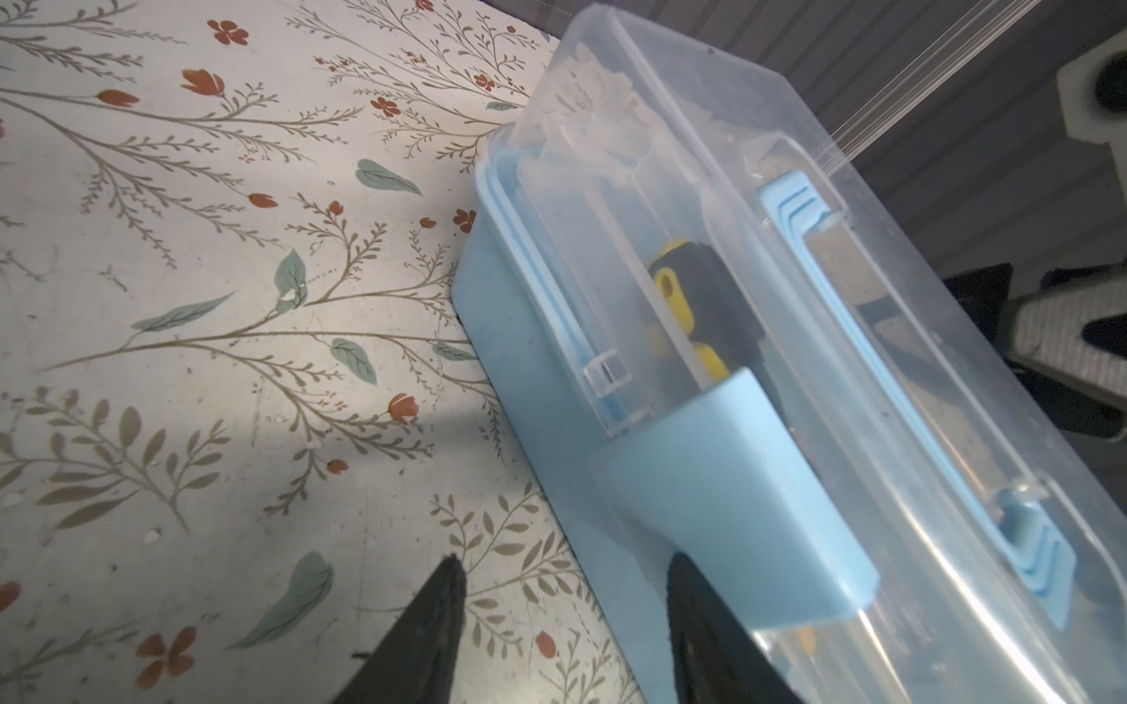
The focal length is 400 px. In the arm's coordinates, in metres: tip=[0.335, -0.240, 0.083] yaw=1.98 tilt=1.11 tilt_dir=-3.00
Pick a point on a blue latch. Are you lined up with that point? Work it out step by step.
Blue latch: pixel (732, 488)
Where the gripper would land if it went straight down: (471, 599)
Offset right in the picture ~ 0.024 m
Offset up in the picture ~ 0.015 m
Picture right, in the arm's axes = (cos(yaw), sin(yaw)) = (cos(1.98), sin(1.98)) = (-0.398, 0.917)
Picture up, in the arm's axes = (-sin(yaw), cos(yaw)) = (-0.917, -0.398)
Move = offset right * picture right + offset up * picture up = 0.024 * (-0.398, 0.917) + 0.015 * (-0.917, -0.398) = (-0.023, 0.016) m
Target = tip + move = (0.335, -0.240) + (-0.023, 0.016) = (0.312, -0.224) m
Length of the move = sqrt((-0.023)**2 + 0.016**2) = 0.028 m
Lined up (within 0.02 m)? 0.028 >= 0.02, so no
